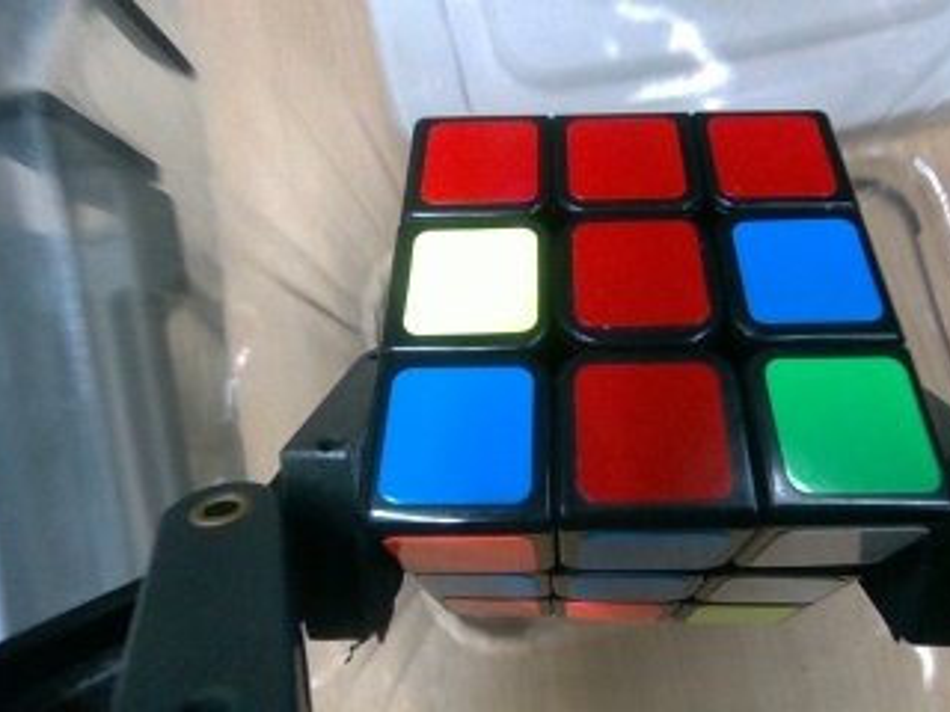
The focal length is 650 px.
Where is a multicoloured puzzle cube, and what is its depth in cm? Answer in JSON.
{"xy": [654, 452], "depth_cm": 6.1}
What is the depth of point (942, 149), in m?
0.226
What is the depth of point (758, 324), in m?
0.068
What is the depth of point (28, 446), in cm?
19.5
